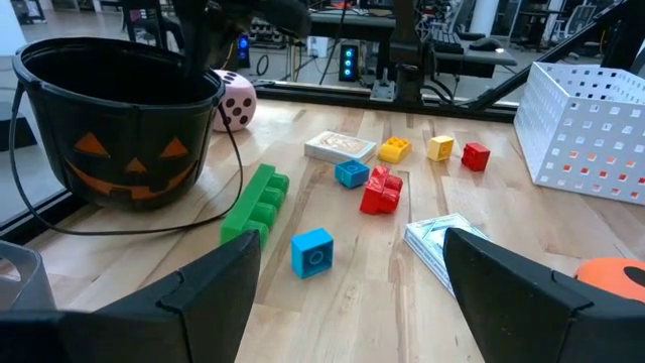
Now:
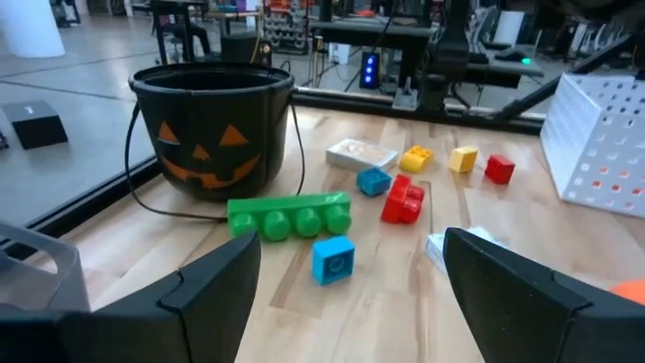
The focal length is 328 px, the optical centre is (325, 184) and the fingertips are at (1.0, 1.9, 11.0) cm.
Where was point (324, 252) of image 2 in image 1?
[303, 245]
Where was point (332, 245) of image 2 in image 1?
[310, 238]
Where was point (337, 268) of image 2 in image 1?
[316, 261]
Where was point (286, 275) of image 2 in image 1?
[266, 270]
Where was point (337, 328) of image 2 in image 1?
[318, 321]
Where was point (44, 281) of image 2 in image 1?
[9, 289]
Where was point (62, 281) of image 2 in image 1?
[23, 289]
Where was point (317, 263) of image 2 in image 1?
[297, 257]
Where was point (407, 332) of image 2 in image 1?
[388, 321]
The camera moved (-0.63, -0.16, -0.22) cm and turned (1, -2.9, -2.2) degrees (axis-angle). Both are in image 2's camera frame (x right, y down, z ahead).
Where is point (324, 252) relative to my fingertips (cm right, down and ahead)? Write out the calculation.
Same point in image 1: (303, 245)
Lens distortion: small
With the camera's turn undone = (303, 245) rotated by (-1, 2.9, 2.2) degrees = (317, 250)
Disparity in x = 317 − 324 = -7 px, too small to triangulate
Depth by eye ≈ 28.2 cm
Right of the camera = (x − centre x) × depth ÷ focal length = (324 − 325) × 28.2 ÷ 328 = -0.1 cm
Down from the camera = (y − centre y) × depth ÷ focal length = (252 − 184) × 28.2 ÷ 328 = 5.8 cm
From the fingertips = (right, down, depth) − fingertips = (-0.1, 5.8, 28.2) − (1.0, 1.9, 11.0) = (-1.1, 3.9, 17.2) cm
Between the fingers? no
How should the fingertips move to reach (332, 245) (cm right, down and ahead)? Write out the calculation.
Same point in image 1: (310, 238)
Lens distortion: small
With the camera's turn undone = (310, 238) rotated by (-1, 2.9, 2.2) degrees = (324, 244)
Disparity in x = 324 − 332 = -8 px, too small to triangulate
Depth by eye ≈ 29.0 cm
Right of the camera = (x − centre x) × depth ÷ focal length = (332 − 325) × 29.0 ÷ 328 = 0.6 cm
Down from the camera = (y − centre y) × depth ÷ focal length = (245 − 184) × 29.0 ÷ 328 = 5.4 cm
From the fingertips = (right, down, depth) − fingertips = (0.6, 5.4, 29.0) − (1.0, 1.9, 11.0) = (-0.4, 3.5, 18.0) cm
Between the fingers? no
